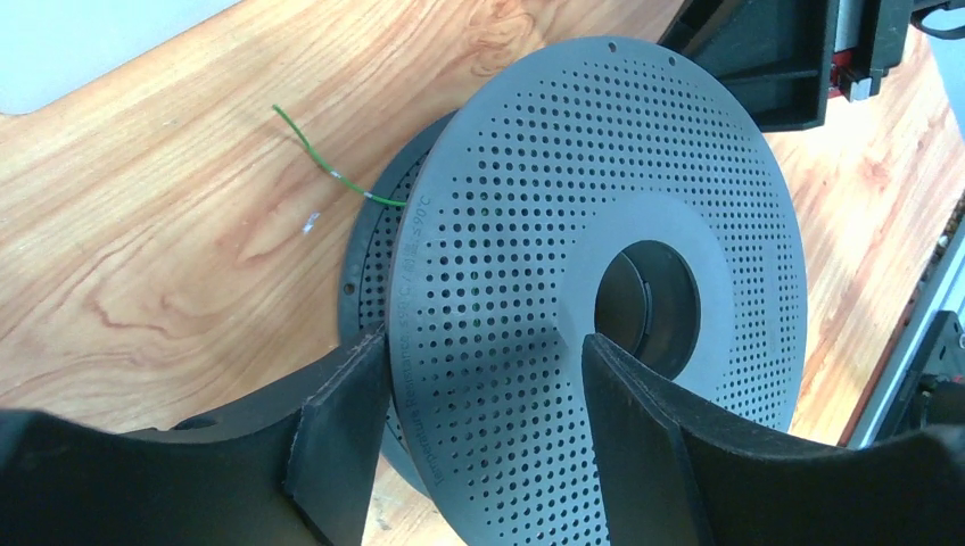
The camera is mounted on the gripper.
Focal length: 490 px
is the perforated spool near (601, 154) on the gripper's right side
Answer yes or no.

Yes

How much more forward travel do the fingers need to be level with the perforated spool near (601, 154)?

5.4 centimeters

